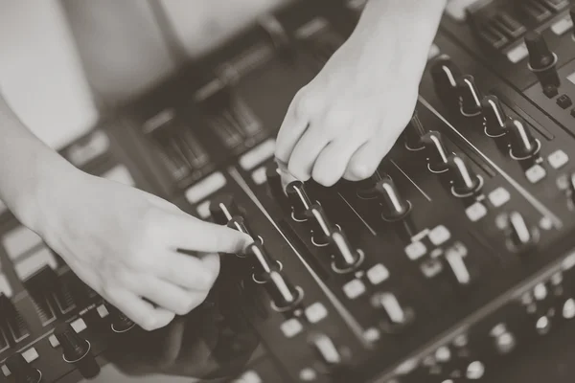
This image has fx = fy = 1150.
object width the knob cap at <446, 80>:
13 mm
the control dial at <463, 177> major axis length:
19 mm
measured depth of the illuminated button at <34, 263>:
556 mm
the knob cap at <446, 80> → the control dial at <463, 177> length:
62 mm
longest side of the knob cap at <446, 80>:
25 mm
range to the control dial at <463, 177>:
484 mm
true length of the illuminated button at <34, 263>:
20 mm
